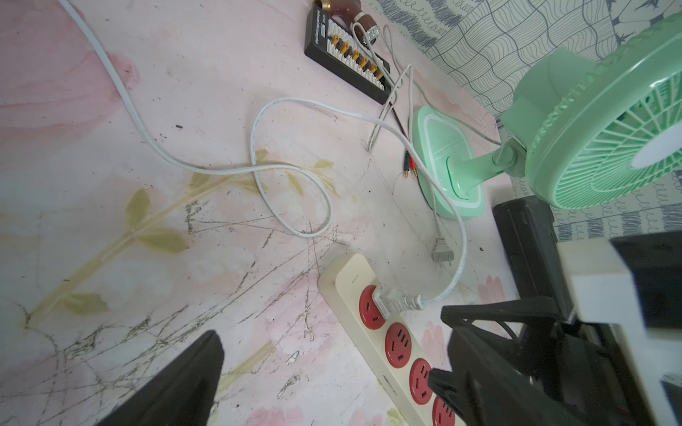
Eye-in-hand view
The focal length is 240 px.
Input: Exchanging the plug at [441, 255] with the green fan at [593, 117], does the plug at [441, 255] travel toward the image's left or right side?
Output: right
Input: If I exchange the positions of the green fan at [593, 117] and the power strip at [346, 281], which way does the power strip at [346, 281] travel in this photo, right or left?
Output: right
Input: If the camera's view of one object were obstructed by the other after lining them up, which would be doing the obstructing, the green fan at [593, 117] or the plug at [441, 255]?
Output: the green fan
